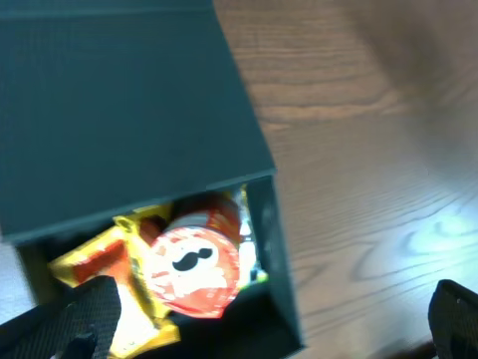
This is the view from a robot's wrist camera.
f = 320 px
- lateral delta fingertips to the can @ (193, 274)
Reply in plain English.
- Probably 5.7cm left.
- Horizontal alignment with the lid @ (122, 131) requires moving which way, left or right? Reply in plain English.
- Confirmed: left.
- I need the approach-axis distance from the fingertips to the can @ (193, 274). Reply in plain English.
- Around 11.1cm to go.
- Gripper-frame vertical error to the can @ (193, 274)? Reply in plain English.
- It's 9.4cm down in the gripper's frame.
